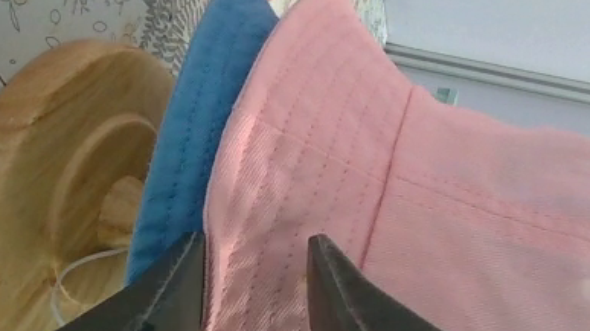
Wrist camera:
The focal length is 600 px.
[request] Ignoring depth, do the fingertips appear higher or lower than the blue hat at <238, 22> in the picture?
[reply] In the picture, the fingertips appear lower than the blue hat at <238, 22>.
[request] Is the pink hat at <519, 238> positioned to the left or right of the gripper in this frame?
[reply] Right, no doubt.
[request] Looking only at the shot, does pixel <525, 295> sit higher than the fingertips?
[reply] No.
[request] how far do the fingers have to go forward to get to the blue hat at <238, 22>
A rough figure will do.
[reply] Still 7 centimeters.
